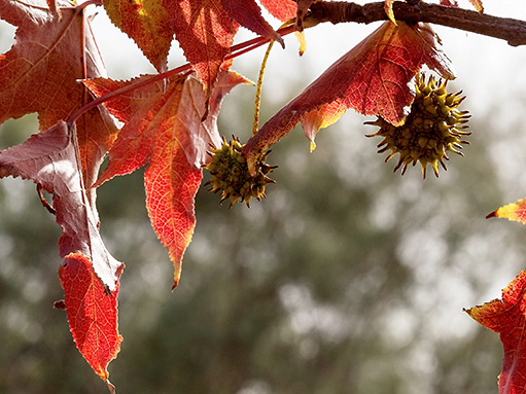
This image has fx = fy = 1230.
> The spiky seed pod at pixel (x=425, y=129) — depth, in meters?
I'd say 0.424 meters.
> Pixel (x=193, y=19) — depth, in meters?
I'd say 0.370 meters.
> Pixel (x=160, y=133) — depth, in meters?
I'd say 0.423 meters.
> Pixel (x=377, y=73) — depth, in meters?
I'd say 0.393 meters.
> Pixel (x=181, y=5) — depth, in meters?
I'd say 0.369 meters.
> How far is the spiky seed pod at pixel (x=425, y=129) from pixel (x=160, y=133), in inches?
Straight line: 3.6 inches.
